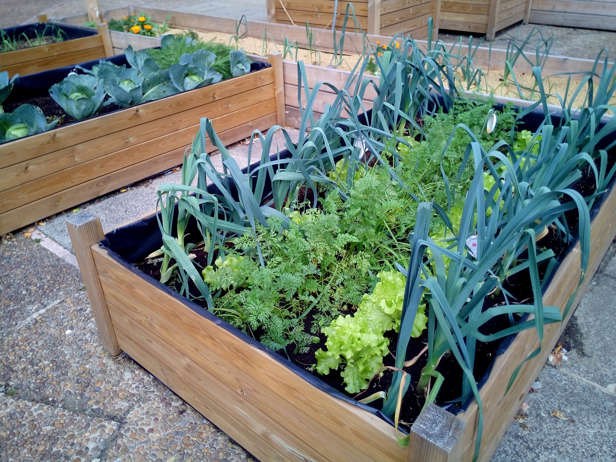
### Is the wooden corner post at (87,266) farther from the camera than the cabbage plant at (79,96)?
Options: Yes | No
No

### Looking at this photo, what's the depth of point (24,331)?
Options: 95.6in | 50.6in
95.6in

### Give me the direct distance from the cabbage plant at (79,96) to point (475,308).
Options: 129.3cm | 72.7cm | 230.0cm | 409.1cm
230.0cm

